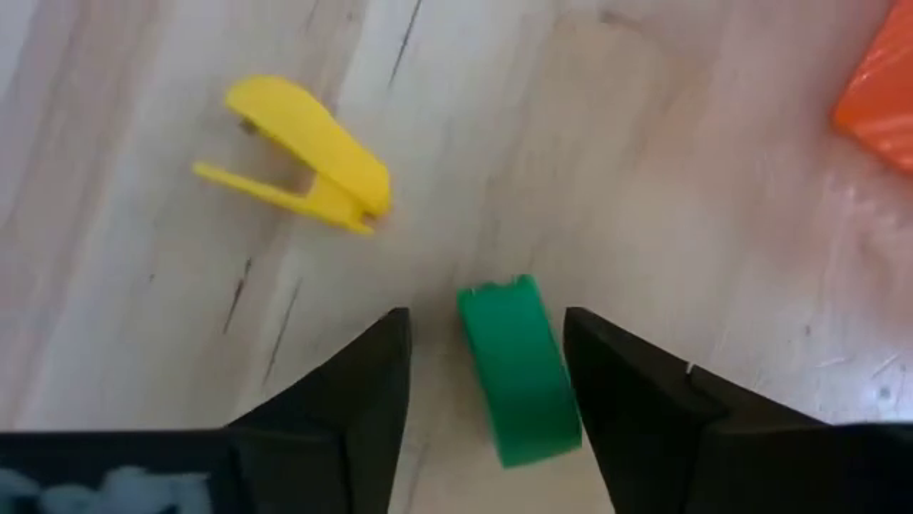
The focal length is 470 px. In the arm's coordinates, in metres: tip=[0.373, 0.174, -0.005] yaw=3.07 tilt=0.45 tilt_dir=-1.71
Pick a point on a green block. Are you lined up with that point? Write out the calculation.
Green block: at (521, 370)
Going straight down, the gripper lands at: (499, 334)
Offset right in the image ≈ 0.002 m
Offset up in the image ≈ -0.006 m
Image right, in the arm's axes = (cos(yaw), sin(yaw)) = (cos(3.07), sin(3.07)) = (-0.997, 0.072)
Image up, in the arm's axes = (-sin(yaw), cos(yaw)) = (-0.072, -0.997)
Move = offset right * image right + offset up * image up = 0.002 * (-0.997, 0.072) + (-0.006) * (-0.072, -0.997) = (-0.002, 0.006) m
New position = tip + move = (0.373, 0.174) + (-0.002, 0.006) = (0.371, 0.180) m
Length of the move = sqrt((-0.002)^2 + 0.006^2) = 0.006 m
Lined up (within 0.02 m)? 0.006 < 0.02, so yes
